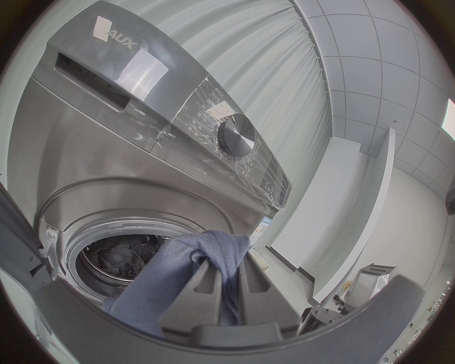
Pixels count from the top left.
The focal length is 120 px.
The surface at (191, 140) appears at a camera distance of 5.5 in.
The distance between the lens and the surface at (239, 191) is 8.9 in.
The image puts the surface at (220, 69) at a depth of 23.0 in.
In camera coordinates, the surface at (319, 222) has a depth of 74.5 in.
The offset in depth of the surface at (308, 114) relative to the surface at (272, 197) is 39.5 in.
